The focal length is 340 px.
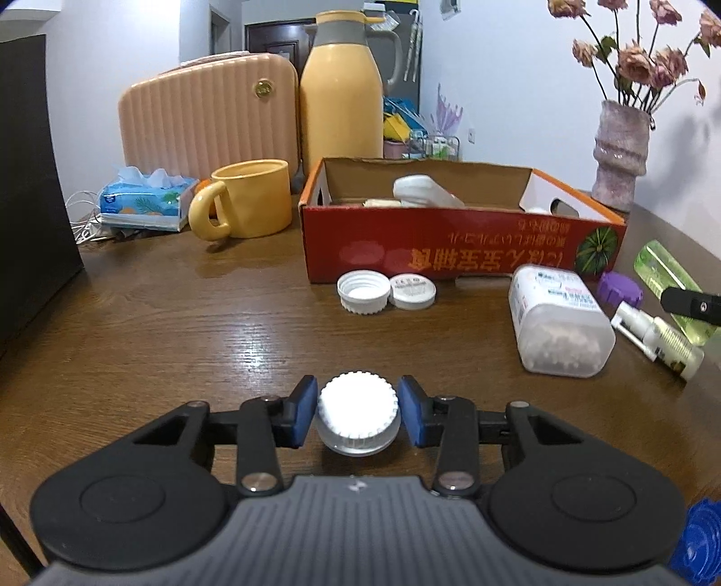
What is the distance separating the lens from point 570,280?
21.9cm

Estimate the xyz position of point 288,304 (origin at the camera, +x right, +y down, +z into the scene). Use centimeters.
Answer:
(-5.7, 0.3, 26.8)

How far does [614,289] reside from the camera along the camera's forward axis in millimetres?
259

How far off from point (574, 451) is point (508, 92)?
1.721 metres

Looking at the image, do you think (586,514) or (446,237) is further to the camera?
(446,237)

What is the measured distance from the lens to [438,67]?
2.064 metres

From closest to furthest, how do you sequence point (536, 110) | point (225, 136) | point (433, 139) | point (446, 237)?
point (446, 237)
point (225, 136)
point (536, 110)
point (433, 139)

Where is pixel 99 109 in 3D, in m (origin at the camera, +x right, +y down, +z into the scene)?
(-2.189, -1.617, 1.850)

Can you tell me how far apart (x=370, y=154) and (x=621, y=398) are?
1.601ft

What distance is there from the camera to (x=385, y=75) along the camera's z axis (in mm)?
2489

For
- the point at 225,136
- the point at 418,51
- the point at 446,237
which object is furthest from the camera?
the point at 418,51

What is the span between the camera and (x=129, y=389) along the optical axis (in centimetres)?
18.5

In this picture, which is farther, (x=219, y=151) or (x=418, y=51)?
(x=418, y=51)

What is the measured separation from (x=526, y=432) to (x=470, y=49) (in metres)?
2.184

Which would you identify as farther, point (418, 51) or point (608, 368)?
point (418, 51)

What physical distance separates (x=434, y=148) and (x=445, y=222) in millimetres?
1902

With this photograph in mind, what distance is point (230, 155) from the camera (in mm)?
466

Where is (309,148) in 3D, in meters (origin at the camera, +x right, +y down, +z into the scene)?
(-0.079, -0.245, 0.499)

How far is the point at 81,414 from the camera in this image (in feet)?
0.528

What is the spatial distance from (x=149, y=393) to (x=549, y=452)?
220 millimetres

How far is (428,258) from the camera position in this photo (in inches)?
10.95

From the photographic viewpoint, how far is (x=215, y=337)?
0.233m

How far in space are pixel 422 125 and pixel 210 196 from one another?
2.295 m
